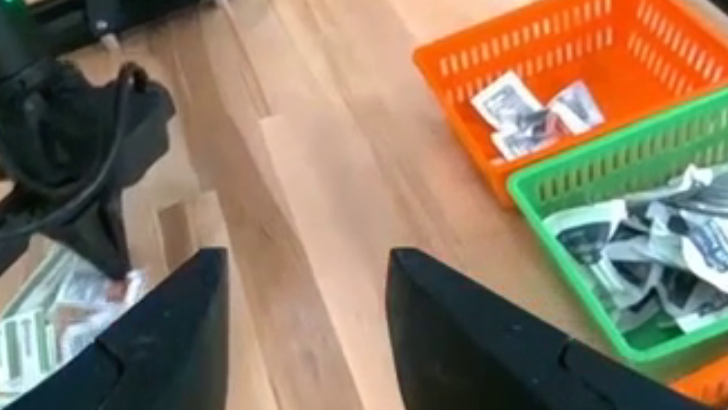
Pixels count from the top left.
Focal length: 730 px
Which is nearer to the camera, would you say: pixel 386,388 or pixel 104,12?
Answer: pixel 386,388
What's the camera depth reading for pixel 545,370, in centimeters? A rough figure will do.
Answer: ~7 centimeters
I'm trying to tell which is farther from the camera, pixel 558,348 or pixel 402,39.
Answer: pixel 402,39
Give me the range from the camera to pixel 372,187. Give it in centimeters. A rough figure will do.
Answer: ~48 centimeters
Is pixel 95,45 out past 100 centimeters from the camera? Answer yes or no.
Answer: no
